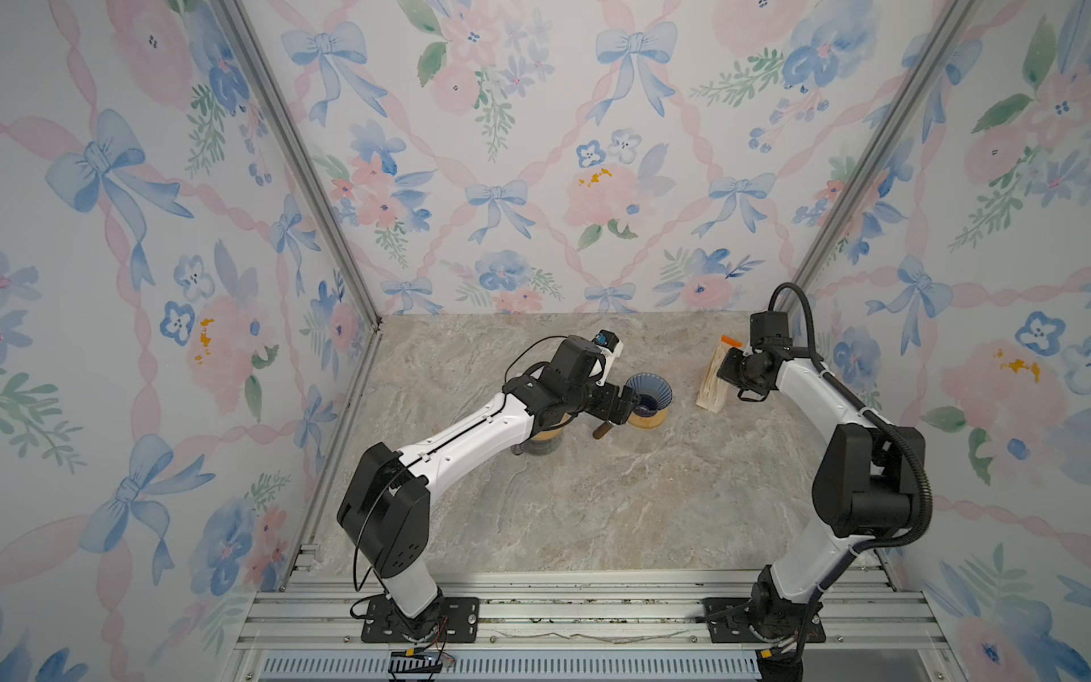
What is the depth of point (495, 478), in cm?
92.6
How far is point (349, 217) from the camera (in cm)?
101.5
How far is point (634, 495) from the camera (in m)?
0.91
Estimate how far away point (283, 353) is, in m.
0.86
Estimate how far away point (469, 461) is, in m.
0.51
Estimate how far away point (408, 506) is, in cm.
43.5
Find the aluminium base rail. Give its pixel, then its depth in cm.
(532, 628), 74.8 cm
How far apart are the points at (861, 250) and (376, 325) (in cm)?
125.1
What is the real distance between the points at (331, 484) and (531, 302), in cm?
67.7
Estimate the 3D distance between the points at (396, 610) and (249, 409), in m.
0.43
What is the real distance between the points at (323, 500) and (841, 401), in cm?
97.3
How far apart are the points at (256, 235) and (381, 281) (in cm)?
38.7
